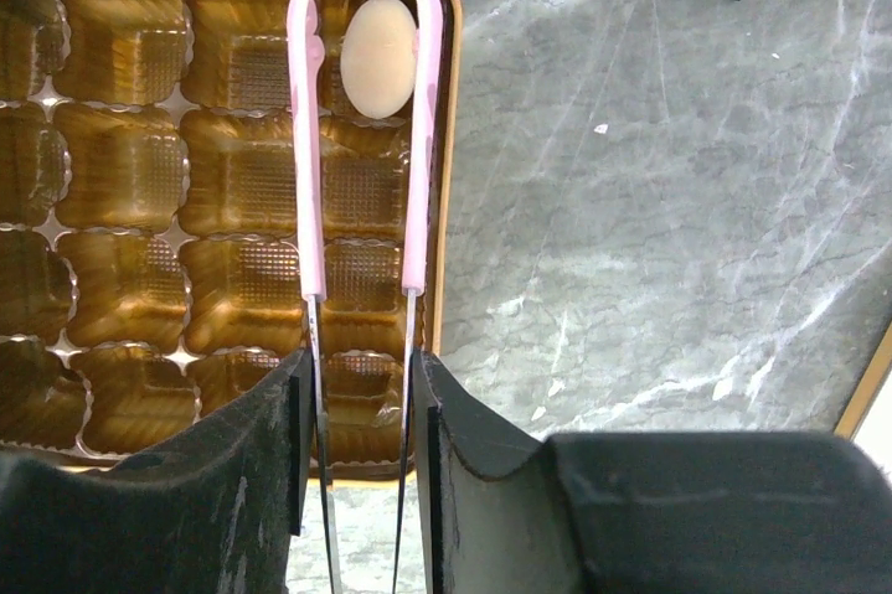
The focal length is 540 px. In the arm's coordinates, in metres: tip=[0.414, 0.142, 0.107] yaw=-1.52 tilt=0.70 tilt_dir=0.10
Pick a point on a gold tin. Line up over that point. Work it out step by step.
Gold tin: at (444, 185)
Going straight down, the gripper lands at: (383, 304)
Error right in the picture ~ 0.024 m
Error up in the picture ~ 0.049 m
Picture right, in the arm's axes = (cos(yaw), sin(yaw)) = (cos(-1.52), sin(-1.52)) = (0.051, -0.999)
Picture up, in the arm's axes = (-sin(yaw), cos(yaw)) = (0.999, 0.051)
Move = error right * picture right + error up * picture up = 0.024 * (0.051, -0.999) + 0.049 * (0.999, 0.051) = (0.050, -0.021) m
Target = tip + move = (0.414, 0.142) + (0.050, -0.021) = (0.464, 0.121) m
Distance to move = sqrt(0.050**2 + (-0.021)**2) = 0.054 m
Lined up before the move (within 0.02 m)? 0.054 >= 0.02, so no
